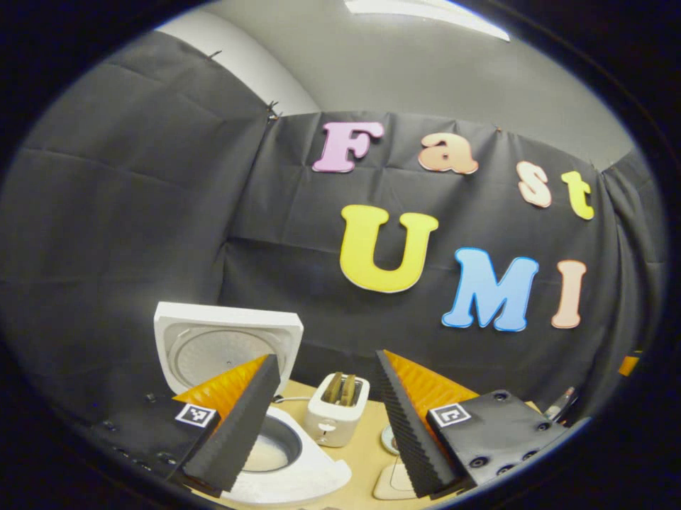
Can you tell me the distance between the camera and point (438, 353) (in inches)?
28.42

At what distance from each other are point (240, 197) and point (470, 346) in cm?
123.7

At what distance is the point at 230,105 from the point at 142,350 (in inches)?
50.36

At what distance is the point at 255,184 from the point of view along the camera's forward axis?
98.5 cm

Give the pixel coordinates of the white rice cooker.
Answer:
[310,476]

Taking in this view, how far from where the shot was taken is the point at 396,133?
91.1 cm

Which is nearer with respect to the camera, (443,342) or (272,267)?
(443,342)

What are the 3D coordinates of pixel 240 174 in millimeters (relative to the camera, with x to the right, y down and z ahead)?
(-471, -442, 950)

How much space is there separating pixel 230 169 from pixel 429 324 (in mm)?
1115

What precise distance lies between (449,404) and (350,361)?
0.820m

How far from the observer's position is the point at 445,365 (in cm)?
70.3

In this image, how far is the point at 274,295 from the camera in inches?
34.66

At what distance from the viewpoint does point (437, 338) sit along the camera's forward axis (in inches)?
28.82

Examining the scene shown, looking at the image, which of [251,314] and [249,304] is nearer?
[251,314]

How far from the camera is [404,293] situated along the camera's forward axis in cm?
78.9

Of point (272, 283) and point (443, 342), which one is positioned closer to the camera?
point (443, 342)

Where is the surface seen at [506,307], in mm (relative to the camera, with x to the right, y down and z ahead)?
(619, 214, 659)

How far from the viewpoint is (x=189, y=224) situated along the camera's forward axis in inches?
29.00
